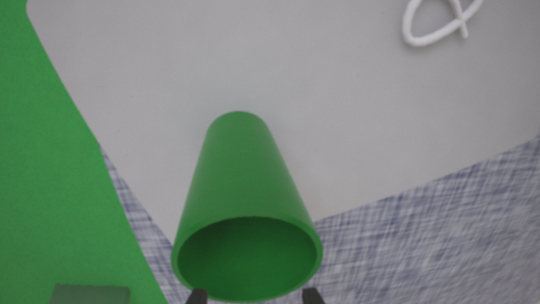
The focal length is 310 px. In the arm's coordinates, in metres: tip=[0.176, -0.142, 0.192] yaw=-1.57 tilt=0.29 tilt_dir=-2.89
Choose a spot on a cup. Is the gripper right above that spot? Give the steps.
Cup: pixel (249, 243)
Going straight down, the gripper lands at: (241, 152)
Offset right in the image ≈ 0.000 m
Offset up in the image ≈ -0.021 m
Image right, in the arm's axes = (cos(yaw), sin(yaw)) = (cos(-1.57), sin(-1.57)) = (0.001, -1.000)
Image up, in the arm's axes = (-sin(yaw), cos(yaw)) = (1.000, 0.001)
Move = offset right × image right + offset up × image up = 0.000 × (0.001, -1.000) + (-0.021) × (1.000, 0.001) = (-0.021, 0.000) m
New position = tip + move = (0.176, -0.142) + (-0.021, 0.000) = (0.155, -0.142) m
Length of the move = √((-0.021)² + 0.000²) = 0.021 m
Lined up (within 0.02 m)? 0.021 ≥ 0.02, so no
